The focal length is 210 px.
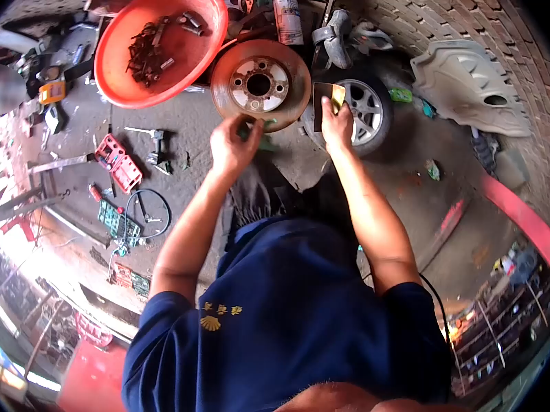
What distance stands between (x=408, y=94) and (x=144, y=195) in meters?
2.06

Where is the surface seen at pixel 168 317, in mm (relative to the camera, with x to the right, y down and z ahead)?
(-147, 157, 240)

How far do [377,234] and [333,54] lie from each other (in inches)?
16.70

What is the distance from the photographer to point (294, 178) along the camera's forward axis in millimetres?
1410

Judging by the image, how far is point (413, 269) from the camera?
0.31m

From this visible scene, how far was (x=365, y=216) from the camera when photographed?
1.270 feet

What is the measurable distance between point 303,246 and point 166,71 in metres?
0.55

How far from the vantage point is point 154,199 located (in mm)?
1496

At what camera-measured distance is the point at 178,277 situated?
0.37m

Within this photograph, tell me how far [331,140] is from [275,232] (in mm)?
224

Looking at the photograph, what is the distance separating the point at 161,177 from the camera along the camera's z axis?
4.561 feet

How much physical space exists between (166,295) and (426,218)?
2013mm

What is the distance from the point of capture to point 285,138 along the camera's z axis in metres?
1.30

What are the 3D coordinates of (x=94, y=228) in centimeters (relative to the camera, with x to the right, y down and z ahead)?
(-195.0, 25.3, 165.8)

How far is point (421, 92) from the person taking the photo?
93.0 cm

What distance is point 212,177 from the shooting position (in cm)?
40.8

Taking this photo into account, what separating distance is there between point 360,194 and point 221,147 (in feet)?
0.94

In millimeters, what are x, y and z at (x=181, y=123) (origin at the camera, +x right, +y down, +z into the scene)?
(-606, -548, 1218)
